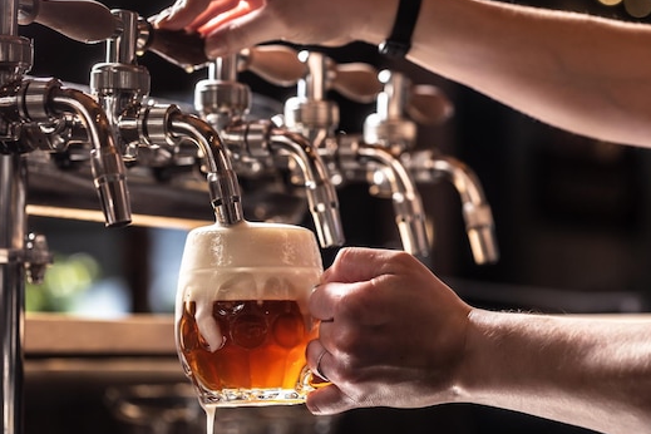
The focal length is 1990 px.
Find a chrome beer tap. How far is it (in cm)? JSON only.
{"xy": [158, 118], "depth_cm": 133.6}
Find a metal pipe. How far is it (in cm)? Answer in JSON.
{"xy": [99, 153], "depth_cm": 125.6}
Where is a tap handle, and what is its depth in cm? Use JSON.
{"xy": [68, 16], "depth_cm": 134.1}
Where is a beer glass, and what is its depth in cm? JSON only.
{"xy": [247, 312], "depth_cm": 128.7}
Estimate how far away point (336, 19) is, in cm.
169.0
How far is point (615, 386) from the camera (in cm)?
127.6
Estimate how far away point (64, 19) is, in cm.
134.2
